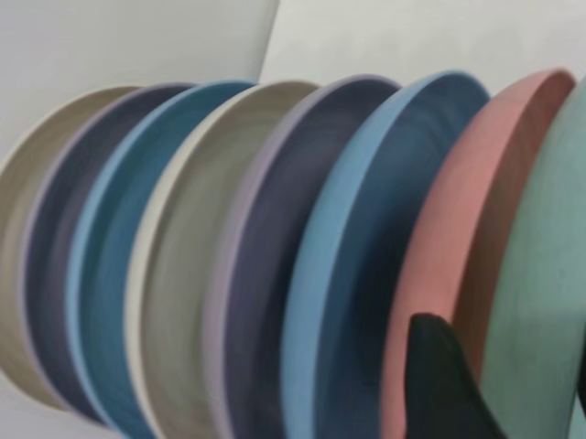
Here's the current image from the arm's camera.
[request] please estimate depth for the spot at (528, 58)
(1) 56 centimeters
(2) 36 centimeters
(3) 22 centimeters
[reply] (2) 36 centimeters
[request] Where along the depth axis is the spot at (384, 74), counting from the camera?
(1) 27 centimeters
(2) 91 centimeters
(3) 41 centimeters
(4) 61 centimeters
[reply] (3) 41 centimeters
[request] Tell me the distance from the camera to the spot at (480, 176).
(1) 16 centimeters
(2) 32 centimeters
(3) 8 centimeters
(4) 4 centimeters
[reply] (1) 16 centimeters
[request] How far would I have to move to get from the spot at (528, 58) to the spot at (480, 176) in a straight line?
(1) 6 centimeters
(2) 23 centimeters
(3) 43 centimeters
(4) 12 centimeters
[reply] (2) 23 centimeters
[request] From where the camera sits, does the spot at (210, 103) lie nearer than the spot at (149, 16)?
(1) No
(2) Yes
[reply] (2) Yes
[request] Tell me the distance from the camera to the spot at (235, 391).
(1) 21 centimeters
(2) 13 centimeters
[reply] (1) 21 centimeters
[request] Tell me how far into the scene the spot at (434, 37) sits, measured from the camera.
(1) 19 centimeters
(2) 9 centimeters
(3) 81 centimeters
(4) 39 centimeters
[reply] (4) 39 centimeters
